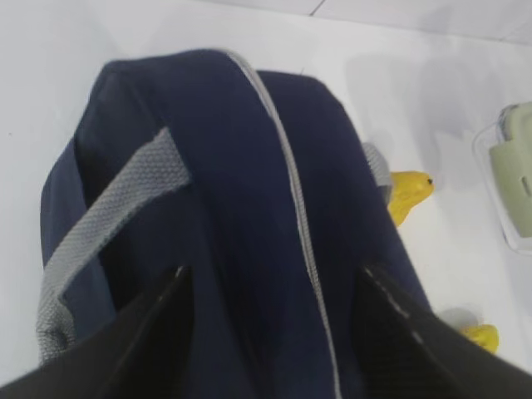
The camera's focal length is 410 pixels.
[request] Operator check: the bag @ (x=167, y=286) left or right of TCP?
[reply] Left, as far as I can tell.
